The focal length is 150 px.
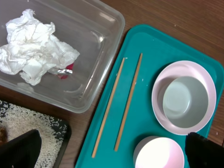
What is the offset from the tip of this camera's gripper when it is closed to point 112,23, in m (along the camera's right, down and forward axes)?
(0.000, -0.149, 0.193)

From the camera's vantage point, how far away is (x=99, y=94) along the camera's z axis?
1.150 feet

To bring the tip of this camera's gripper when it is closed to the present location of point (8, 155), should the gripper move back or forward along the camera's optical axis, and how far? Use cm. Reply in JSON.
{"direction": "back", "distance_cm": 2.8}

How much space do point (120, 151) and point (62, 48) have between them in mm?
263

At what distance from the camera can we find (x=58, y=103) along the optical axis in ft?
1.013

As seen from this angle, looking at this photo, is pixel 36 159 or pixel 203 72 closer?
pixel 36 159

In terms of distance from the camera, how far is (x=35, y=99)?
0.324 m

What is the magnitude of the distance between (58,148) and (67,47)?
20.9cm

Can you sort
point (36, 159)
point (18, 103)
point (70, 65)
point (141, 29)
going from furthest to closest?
point (141, 29), point (18, 103), point (70, 65), point (36, 159)

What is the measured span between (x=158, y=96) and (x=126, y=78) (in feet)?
0.295

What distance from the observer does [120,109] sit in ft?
1.174

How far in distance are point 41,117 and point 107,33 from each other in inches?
9.28

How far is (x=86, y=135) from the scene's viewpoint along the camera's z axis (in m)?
0.342

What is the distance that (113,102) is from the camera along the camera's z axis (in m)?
0.354

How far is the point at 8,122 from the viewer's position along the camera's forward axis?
306 mm

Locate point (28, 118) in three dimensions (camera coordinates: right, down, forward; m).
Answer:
(-0.173, 0.071, 0.313)

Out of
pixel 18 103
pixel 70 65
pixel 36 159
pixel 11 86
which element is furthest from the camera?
pixel 18 103

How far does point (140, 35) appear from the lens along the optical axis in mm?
373

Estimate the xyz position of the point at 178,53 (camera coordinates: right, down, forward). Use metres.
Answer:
(0.175, -0.082, 0.395)

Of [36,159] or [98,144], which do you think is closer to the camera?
[36,159]

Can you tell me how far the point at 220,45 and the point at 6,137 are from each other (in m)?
0.575

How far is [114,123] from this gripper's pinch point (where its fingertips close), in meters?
0.266

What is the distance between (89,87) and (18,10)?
21.9 cm

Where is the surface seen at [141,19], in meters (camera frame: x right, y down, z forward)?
(0.074, -0.161, 0.375)

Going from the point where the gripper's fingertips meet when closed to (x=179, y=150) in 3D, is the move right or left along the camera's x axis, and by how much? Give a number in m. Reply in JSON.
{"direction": "right", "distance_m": 0.155}

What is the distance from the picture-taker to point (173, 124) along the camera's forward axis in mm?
367

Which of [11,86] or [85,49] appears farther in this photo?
[85,49]
